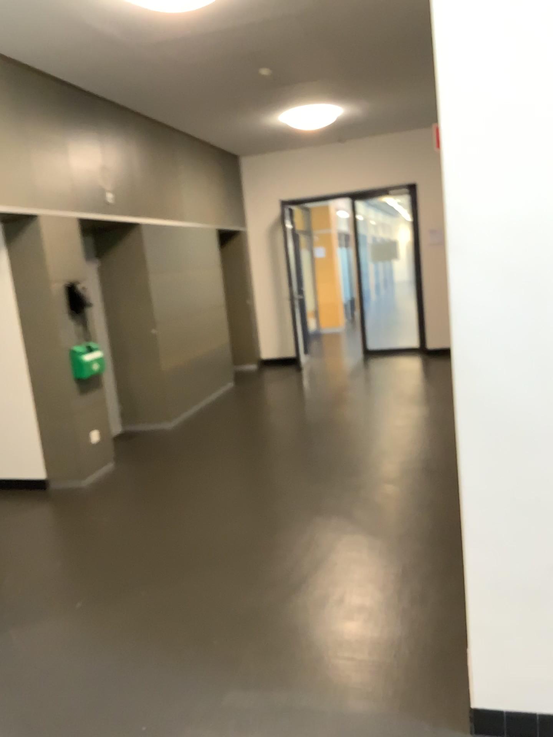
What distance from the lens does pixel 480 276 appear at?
175 cm

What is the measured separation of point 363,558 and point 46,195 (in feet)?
10.8

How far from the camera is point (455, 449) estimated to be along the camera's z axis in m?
1.88

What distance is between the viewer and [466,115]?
1.68m

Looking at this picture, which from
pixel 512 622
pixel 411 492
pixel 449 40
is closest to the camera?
pixel 449 40

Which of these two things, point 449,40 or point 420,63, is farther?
point 420,63

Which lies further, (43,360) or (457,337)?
(43,360)

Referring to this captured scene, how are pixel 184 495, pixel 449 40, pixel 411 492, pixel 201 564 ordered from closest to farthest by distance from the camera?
1. pixel 449 40
2. pixel 201 564
3. pixel 411 492
4. pixel 184 495

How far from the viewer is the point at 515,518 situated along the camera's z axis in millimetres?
1840

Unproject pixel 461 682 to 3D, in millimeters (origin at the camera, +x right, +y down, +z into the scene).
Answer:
(656, 1139, 2199)

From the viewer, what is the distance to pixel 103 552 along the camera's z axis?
3.58 m

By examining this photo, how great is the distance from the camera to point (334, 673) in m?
2.35

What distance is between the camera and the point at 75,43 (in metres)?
4.09

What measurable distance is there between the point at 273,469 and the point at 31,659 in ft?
7.63

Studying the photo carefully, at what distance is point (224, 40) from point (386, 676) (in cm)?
394

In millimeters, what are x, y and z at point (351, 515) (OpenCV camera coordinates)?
(456, 927, 3719)

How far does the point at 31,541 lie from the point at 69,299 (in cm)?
187

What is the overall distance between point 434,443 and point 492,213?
3346 mm

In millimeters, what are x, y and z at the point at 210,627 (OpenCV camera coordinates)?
(-284, 1171, 2725)

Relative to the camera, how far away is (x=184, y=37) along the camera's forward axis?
4117mm

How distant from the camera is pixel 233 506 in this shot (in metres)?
4.07

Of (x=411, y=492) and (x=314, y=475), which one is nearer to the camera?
(x=411, y=492)

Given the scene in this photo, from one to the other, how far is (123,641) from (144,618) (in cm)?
17
